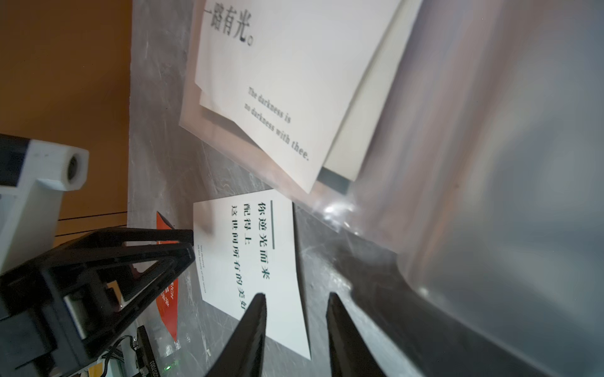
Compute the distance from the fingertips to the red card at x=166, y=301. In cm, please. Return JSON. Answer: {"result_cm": 29}
